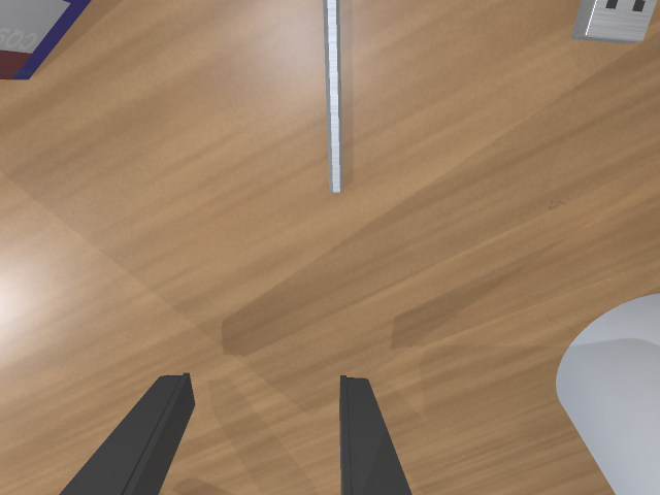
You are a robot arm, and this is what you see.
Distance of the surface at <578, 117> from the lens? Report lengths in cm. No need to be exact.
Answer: 8
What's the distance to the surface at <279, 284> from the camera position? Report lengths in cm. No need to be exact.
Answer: 10
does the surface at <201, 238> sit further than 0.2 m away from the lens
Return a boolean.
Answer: false
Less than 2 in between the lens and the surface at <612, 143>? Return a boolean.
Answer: false
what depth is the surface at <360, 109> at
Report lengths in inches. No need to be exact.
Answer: 3
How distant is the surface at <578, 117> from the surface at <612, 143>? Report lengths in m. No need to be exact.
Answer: 0.01
